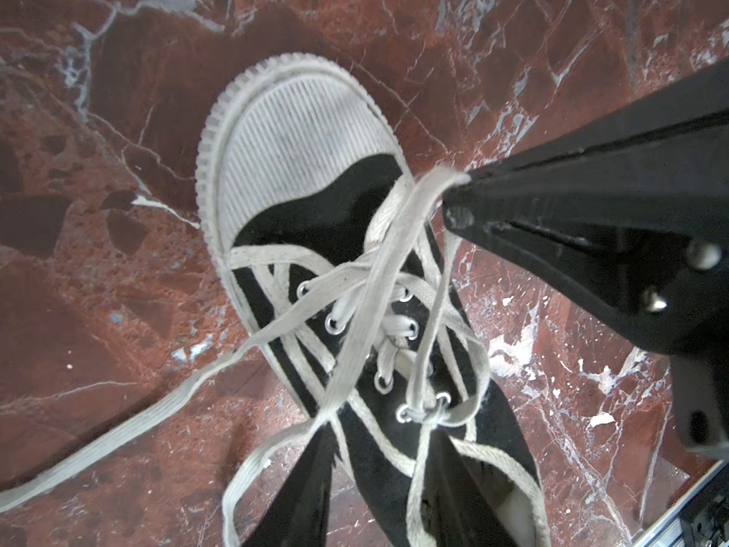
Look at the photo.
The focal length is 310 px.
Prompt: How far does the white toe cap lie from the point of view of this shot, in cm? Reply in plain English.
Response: Its depth is about 11.6 cm.

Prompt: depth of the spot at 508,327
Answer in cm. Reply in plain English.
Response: Looks like 20.4 cm.

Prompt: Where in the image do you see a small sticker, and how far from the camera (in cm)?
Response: I don't see the small sticker anywhere in the frame.

